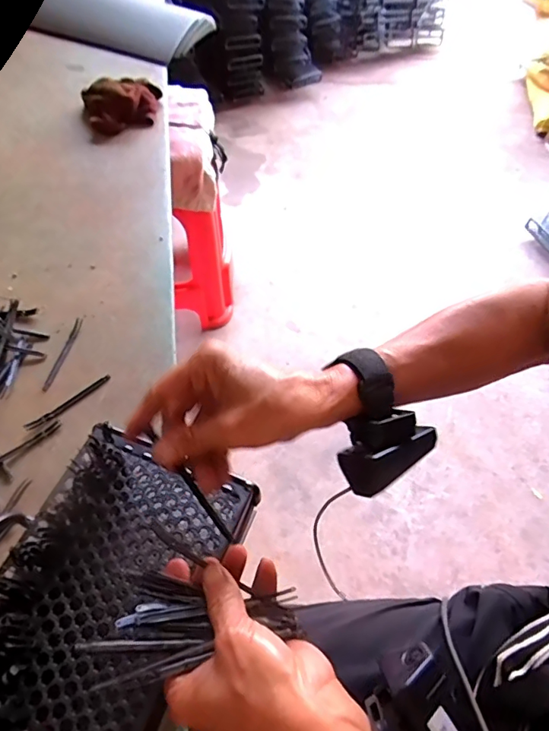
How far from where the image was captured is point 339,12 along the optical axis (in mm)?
1745

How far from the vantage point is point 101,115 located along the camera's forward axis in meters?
0.749

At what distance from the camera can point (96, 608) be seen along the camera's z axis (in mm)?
332

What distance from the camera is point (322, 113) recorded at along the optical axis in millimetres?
1760

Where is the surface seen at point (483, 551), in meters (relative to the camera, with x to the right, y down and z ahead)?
(0.438, 0.390, 1.018)

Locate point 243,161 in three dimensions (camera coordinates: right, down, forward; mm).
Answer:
(-104, -687, 1633)

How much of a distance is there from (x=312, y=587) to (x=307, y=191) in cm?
119.2

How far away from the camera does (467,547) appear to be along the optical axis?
1019mm

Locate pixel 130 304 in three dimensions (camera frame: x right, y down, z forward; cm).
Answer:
(-17.4, -7.4, 58.5)

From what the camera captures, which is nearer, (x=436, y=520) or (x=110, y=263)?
(x=110, y=263)

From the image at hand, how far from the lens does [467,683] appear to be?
366 mm

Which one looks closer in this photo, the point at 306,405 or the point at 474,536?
the point at 306,405

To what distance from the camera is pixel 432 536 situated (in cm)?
102.6

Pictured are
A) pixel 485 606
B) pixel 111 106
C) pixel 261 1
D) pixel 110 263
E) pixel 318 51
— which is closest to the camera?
pixel 485 606

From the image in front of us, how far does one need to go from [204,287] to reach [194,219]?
0.186 metres

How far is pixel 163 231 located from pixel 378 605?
20.43 inches

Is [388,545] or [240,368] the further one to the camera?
[388,545]

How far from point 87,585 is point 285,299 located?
3.518 ft

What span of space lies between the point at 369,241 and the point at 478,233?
1.297 ft

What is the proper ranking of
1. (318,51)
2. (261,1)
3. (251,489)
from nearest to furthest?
(251,489), (261,1), (318,51)

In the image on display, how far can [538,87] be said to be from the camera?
67.54 inches

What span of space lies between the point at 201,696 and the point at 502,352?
11.29 inches

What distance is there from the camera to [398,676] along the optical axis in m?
0.257
